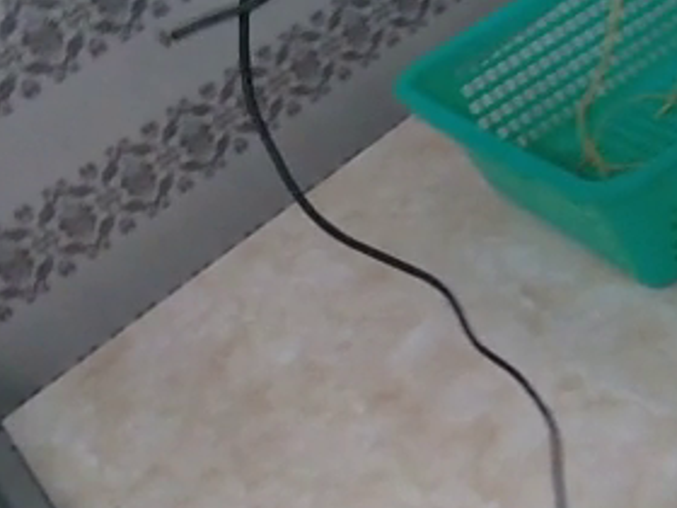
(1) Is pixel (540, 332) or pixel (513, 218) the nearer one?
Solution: pixel (540, 332)
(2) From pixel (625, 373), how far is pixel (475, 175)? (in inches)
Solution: 10.5
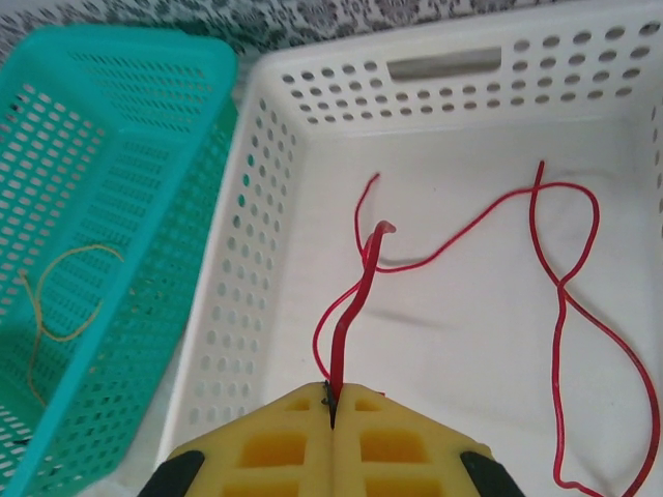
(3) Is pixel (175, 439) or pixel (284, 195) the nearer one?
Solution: pixel (175, 439)
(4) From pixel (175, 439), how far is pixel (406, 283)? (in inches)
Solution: 6.6
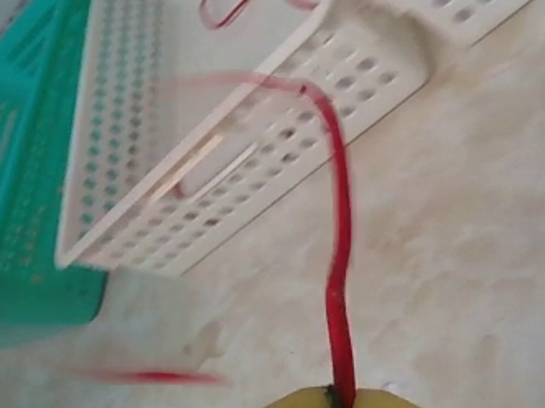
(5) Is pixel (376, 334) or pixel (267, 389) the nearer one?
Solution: pixel (376, 334)
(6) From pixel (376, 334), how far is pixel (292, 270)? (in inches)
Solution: 3.1
